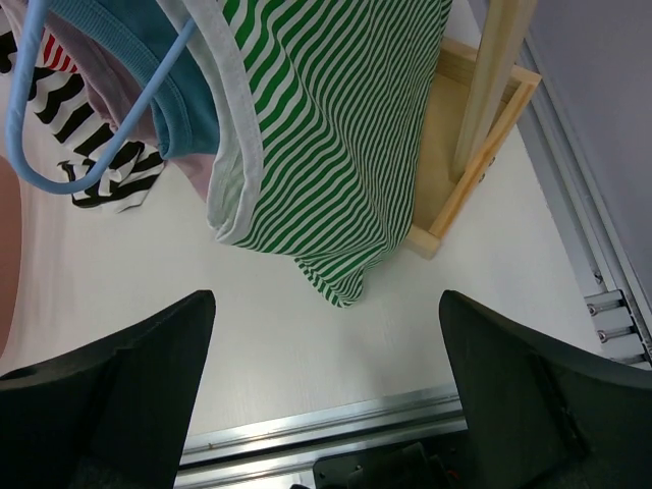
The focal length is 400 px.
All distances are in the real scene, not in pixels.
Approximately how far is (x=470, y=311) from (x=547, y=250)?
0.389m

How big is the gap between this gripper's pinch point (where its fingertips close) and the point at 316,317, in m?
0.333

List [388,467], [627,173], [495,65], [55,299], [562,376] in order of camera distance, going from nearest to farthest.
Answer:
[562,376]
[495,65]
[388,467]
[627,173]
[55,299]

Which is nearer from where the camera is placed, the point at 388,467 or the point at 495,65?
the point at 495,65

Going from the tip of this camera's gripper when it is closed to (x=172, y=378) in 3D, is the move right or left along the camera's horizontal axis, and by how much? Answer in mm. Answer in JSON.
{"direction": "left", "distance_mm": 43}

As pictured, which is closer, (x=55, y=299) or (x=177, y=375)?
(x=177, y=375)

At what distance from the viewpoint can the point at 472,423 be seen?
120 mm

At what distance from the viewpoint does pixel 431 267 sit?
46.7 centimetres

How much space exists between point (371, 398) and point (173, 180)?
1.272 feet

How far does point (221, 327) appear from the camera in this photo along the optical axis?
1.614 ft

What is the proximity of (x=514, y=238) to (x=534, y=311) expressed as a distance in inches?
3.32

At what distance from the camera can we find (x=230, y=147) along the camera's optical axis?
182mm

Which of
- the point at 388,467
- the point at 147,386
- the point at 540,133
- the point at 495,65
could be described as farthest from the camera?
the point at 540,133

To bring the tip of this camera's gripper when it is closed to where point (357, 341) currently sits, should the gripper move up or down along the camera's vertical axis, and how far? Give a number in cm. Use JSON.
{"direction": "down", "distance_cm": 8.8}

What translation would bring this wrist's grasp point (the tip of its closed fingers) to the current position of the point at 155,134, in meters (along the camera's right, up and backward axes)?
(-0.136, 0.109, -0.163)

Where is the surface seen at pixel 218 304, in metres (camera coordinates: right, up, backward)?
(-0.140, -0.069, -0.500)

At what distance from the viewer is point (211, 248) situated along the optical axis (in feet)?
1.705

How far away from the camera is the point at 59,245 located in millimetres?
561

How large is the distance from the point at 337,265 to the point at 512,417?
0.259m

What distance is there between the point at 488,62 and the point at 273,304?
34.5 centimetres

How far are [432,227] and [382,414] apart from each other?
0.212 m

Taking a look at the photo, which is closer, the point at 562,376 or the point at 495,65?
the point at 562,376

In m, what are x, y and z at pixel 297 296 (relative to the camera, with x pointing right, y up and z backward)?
(-0.039, -0.058, -0.485)

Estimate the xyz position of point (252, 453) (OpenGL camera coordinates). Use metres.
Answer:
(-0.089, -0.234, -0.451)

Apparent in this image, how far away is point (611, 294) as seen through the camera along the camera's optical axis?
44.2 centimetres

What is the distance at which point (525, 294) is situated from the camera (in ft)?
1.457

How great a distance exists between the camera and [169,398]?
4.33 inches
